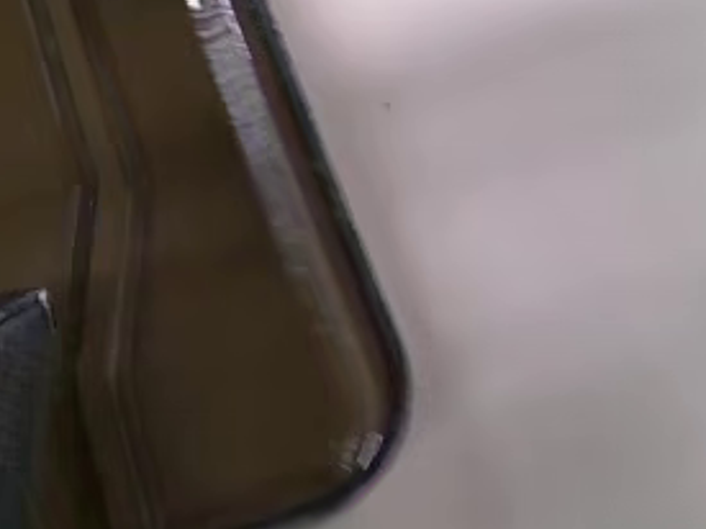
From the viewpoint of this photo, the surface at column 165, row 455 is 0.113 metres away.
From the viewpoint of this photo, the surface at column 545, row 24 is 0.144 metres away.
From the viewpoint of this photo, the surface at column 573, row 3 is 0.146 metres away.
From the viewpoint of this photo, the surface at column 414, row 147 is 0.132 metres away.
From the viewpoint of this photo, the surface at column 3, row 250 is 0.120 metres away.
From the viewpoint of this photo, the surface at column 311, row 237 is 0.125 metres away.
